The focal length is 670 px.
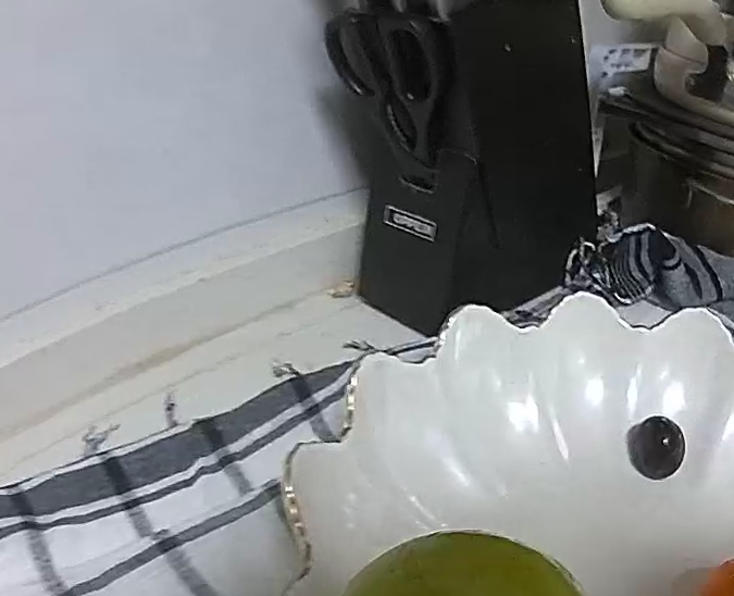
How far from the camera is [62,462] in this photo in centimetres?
33.0

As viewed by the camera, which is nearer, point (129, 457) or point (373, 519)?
point (373, 519)

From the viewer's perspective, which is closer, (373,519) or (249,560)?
(373,519)

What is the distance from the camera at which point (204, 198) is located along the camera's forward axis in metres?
0.412

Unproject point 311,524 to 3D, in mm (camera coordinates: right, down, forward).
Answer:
(-19, 74, 212)

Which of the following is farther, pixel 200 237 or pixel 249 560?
pixel 200 237

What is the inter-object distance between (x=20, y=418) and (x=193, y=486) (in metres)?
0.134

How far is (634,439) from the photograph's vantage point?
0.986ft

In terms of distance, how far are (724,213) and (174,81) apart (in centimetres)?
38.3

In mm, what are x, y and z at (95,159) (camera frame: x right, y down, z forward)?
(-154, -84, 356)

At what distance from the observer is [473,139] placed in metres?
0.359

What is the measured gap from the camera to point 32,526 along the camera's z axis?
0.286 meters

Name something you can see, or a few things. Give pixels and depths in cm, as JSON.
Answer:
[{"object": "white scalloped bowl", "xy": [521, 407], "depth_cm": 30.6}, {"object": "dark grape", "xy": [658, 444], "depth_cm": 28.9}, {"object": "checked cloth", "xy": [32, 559], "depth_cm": 27.0}]

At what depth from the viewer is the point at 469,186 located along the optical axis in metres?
0.373

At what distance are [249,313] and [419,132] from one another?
16.6cm

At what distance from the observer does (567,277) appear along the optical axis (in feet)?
1.543

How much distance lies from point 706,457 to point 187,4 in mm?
372

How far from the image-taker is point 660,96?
0.497 metres
